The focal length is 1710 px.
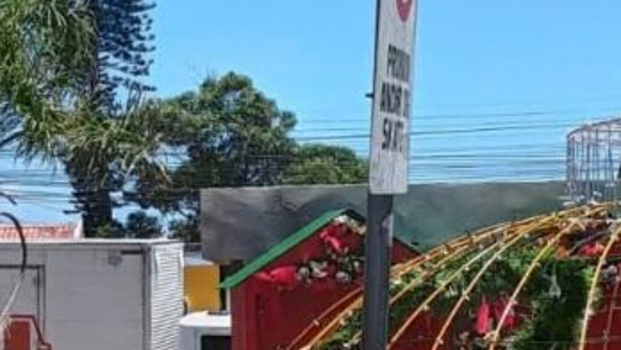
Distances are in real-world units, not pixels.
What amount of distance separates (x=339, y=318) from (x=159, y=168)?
9.39 metres

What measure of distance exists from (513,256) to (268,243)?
8410 mm

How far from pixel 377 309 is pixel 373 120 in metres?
0.41

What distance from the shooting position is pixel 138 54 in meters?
37.6

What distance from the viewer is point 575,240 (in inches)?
261

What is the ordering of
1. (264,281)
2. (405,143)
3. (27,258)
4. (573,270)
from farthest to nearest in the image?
(27,258) > (264,281) > (573,270) > (405,143)

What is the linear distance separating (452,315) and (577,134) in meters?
0.91

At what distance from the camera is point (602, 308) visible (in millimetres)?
11443

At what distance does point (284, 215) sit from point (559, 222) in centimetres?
803

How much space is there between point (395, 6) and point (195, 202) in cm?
3792

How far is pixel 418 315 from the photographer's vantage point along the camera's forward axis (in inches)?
241

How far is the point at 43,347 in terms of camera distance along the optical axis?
18.6 metres

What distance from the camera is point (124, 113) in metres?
15.1

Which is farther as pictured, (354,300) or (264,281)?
(264,281)

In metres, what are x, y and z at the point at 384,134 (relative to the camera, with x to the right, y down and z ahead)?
(0.15, -0.08, 3.52)

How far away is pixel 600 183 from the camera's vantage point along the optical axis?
6.49 meters

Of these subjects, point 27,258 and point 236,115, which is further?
point 236,115

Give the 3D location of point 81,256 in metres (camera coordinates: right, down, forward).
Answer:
(-2.50, 0.89, 18.72)

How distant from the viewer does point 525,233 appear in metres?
6.26

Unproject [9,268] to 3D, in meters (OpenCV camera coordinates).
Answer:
(-3.34, 1.04, 19.08)

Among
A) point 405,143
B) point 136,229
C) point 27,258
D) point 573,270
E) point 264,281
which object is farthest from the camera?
point 136,229

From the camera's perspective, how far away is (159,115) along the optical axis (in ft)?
53.0

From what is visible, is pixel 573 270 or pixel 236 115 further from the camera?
pixel 236 115
